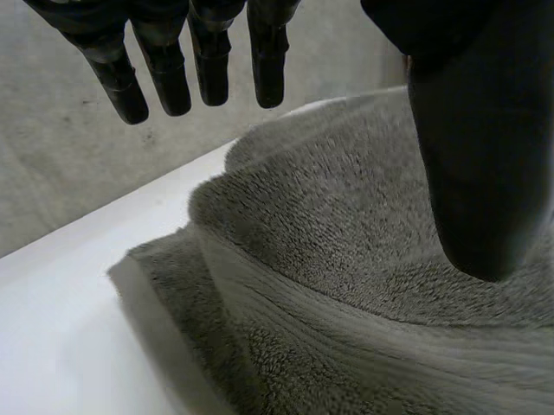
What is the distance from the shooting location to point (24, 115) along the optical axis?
511mm

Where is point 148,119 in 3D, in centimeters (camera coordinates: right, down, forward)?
(-24.3, -17.1, 63.6)

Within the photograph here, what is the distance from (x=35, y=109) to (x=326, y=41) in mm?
708

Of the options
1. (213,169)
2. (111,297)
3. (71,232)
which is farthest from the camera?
(213,169)

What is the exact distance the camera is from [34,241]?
53.1 cm

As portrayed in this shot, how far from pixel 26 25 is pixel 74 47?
0.205 feet

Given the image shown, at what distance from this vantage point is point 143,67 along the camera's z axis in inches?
24.32

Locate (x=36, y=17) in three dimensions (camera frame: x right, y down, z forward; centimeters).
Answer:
(-36.4, -29.2, 51.0)

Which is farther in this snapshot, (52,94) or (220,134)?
(220,134)

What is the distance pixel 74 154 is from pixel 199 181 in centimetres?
21.0

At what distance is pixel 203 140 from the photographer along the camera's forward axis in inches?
28.32

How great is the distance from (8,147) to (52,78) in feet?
0.42

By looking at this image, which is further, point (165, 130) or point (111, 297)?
point (165, 130)

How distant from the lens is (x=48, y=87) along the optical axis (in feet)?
1.73

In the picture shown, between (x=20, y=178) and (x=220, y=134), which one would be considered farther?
(x=220, y=134)

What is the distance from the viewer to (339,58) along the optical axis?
3.152 feet

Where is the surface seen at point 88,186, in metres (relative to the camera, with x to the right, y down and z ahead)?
(-0.324, -0.041, 0.579)

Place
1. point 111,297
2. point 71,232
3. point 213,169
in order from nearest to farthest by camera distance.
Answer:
1. point 111,297
2. point 71,232
3. point 213,169

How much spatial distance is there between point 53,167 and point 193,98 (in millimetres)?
289

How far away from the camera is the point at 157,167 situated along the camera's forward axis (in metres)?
0.66

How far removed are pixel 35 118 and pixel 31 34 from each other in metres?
0.12

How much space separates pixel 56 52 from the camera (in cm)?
52.9

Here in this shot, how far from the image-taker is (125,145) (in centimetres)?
61.4
